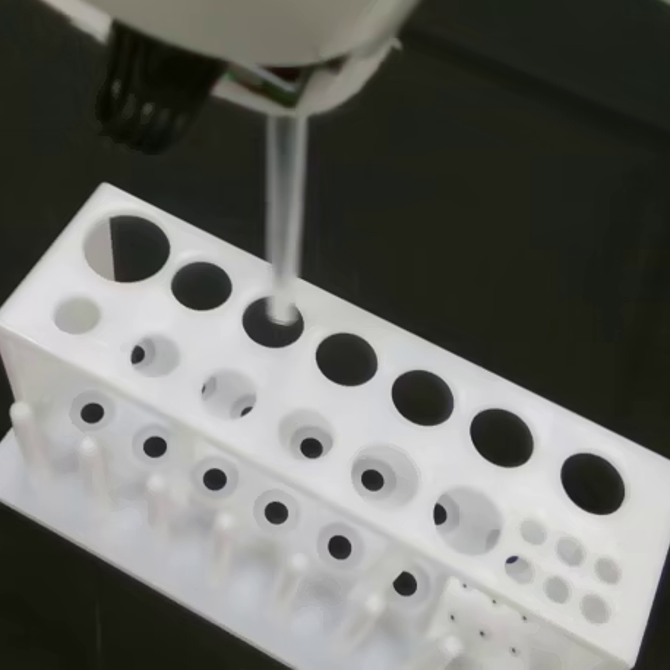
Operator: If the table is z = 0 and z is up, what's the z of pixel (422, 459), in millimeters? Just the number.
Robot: 90
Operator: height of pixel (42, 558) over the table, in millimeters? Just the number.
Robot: 0
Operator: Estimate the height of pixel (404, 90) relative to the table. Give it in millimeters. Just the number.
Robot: 0
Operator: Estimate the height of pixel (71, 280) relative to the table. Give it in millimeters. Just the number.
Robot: 89
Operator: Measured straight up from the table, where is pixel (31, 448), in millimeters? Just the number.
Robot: 45
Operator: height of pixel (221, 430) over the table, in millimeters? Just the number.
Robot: 90
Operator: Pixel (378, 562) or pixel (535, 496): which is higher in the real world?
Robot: pixel (535, 496)
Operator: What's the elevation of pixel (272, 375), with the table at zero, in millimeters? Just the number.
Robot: 90
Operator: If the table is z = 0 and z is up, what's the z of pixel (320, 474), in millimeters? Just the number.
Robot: 90
